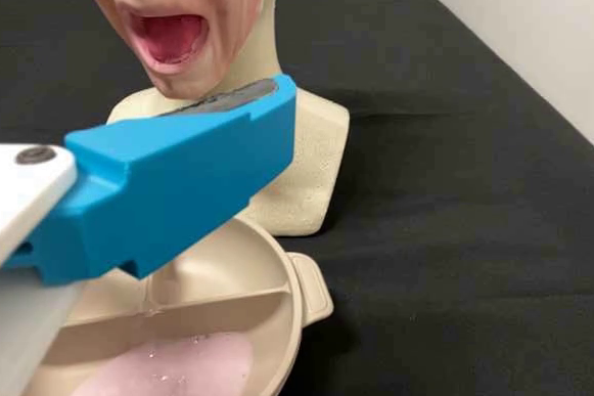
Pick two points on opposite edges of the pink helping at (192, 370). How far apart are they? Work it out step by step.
True size: about 8.7 cm
Endpoints: (97, 370), (249, 370)
Size in the image = 249 - 97 = 152 px
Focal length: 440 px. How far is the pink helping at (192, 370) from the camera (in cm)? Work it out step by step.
Depth = focal length * true size / size in the image = 440 * 8.7 / 152 = 25.2 cm
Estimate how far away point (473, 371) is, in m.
0.267
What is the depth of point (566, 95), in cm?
49.7
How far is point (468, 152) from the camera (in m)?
0.448
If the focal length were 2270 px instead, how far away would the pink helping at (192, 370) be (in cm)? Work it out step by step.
Depth = focal length * true size / size in the image = 2270 * 8.7 / 152 = 129.9 cm
